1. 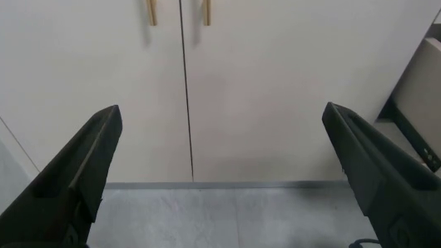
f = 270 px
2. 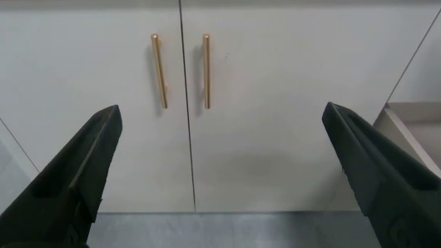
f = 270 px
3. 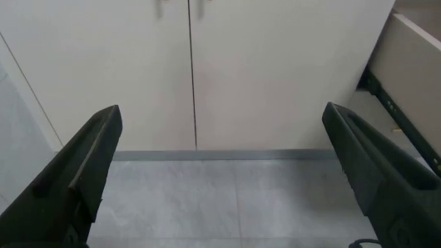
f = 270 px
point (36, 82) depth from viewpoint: 63.8 centimetres
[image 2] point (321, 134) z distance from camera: 64.2 centimetres
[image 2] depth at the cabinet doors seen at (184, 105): 55.4 centimetres
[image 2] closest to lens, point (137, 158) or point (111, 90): Point (111, 90)
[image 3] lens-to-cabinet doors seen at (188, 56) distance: 62.4 centimetres
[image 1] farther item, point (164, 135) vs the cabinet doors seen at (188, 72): Point (164, 135)
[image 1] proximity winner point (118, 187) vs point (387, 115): Point (387, 115)
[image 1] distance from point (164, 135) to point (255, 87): 23.1 centimetres
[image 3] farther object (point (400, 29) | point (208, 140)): Point (208, 140)
